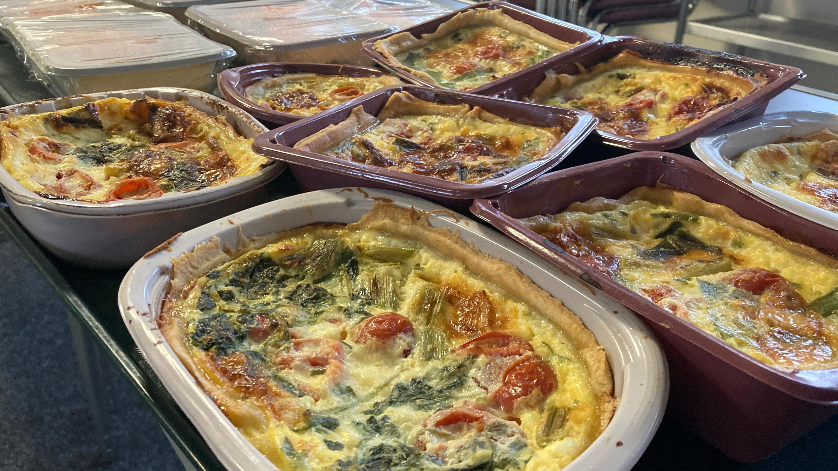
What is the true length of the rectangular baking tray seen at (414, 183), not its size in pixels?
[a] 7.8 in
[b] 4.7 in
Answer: a
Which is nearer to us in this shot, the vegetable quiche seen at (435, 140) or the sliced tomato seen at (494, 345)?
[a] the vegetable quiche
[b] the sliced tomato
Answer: b
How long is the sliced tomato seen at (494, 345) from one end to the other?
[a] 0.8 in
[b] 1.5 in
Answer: b
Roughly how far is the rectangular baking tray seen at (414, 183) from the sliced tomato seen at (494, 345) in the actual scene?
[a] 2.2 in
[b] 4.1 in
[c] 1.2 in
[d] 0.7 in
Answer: b
